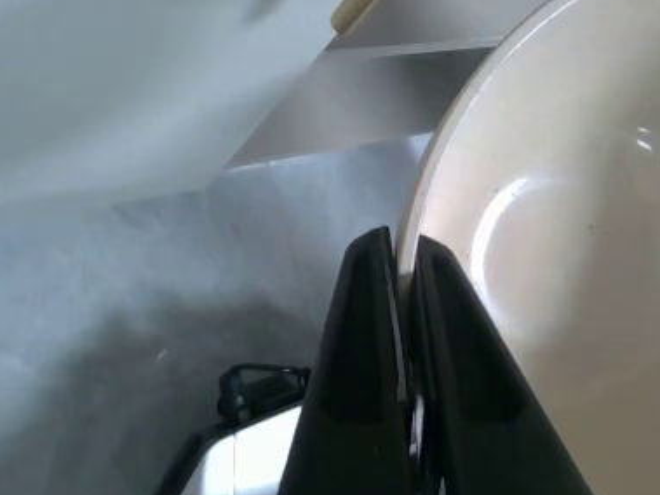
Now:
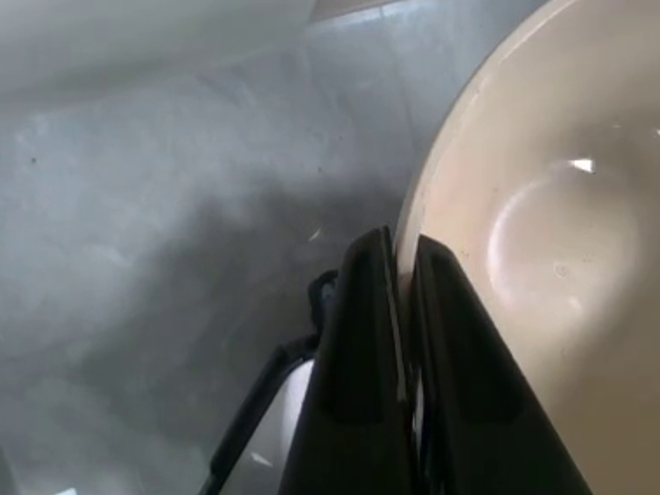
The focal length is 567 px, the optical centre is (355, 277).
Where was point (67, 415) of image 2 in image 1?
out of view
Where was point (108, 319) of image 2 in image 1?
[4, 429]
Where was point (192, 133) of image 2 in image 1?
[102, 254]
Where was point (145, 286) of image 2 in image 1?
[45, 394]
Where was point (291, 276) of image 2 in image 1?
[187, 381]
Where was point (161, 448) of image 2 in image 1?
out of view
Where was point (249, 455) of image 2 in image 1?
out of view
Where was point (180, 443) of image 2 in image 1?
out of view
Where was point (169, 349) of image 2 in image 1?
[64, 457]
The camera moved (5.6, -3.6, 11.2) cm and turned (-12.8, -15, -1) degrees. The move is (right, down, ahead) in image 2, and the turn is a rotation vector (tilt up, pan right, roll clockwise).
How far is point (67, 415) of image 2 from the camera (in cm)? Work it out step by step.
In image 1: out of view, so can't triangulate
Depth ≈ 65.1 cm
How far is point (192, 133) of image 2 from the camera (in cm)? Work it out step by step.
In image 1: (102, 254)
Lens distortion: small
With the camera's turn undone = (102, 254) rotated by (12.8, 15, 1) degrees = (261, 127)
Parallax in x = 261 - 192 = 69 px
Pixels from centre = 261 - 355 = -94 px
Depth = (focal length * move right - pixels from centre * move ahead) / parallax = (567 * 5.6 - (-94) * 11.2) / 69 = (3175.2 - (-1052.8)) / 69 = 4228 / 69 = 61.3 cm
